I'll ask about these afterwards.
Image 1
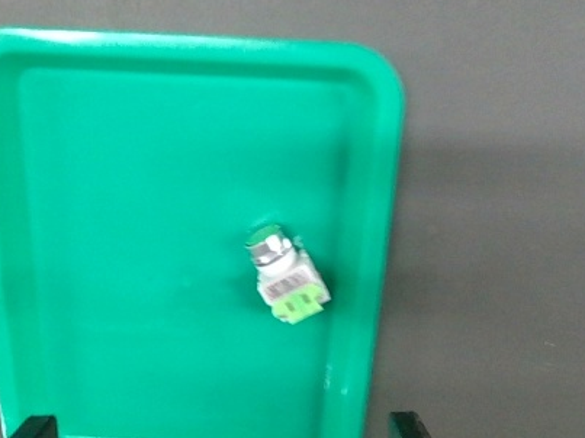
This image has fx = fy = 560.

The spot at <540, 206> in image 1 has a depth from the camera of 0.39 meters.
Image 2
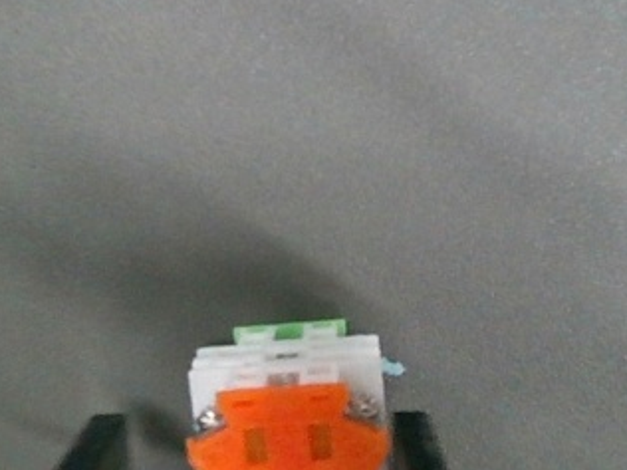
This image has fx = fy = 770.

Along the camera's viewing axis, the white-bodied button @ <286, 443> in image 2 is 0.14 meters out.
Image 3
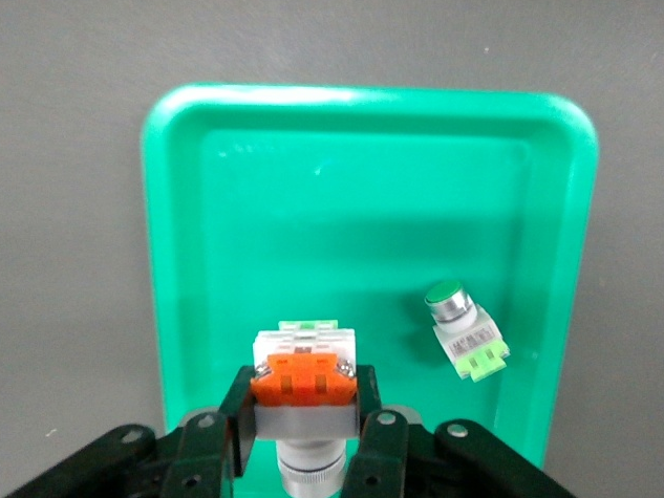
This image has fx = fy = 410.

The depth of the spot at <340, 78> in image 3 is 0.25 meters.
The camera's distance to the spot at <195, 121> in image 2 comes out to 0.15 meters.
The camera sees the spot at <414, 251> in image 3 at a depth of 0.28 meters.
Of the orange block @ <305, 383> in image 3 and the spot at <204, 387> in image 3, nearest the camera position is the orange block @ <305, 383> in image 3.
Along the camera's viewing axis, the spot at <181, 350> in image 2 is 0.17 meters out.
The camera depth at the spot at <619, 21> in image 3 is 0.24 meters.
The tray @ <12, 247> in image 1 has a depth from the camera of 0.36 meters.
